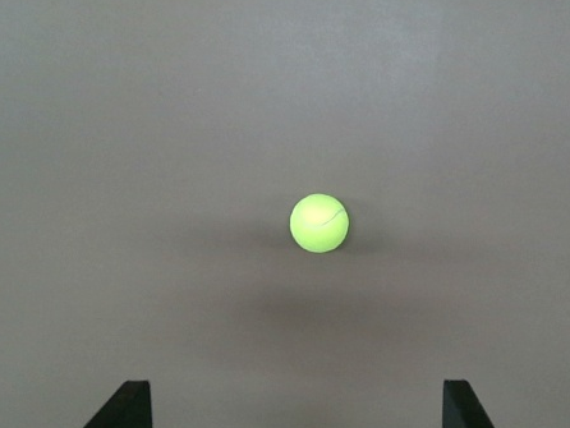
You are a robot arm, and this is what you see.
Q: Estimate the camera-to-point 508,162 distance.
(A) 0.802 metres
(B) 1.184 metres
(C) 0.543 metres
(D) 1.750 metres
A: (C)
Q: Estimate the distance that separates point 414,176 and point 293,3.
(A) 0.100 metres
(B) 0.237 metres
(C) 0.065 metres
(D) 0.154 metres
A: (B)
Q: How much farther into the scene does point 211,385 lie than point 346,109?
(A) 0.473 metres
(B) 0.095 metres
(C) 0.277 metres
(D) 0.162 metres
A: (B)
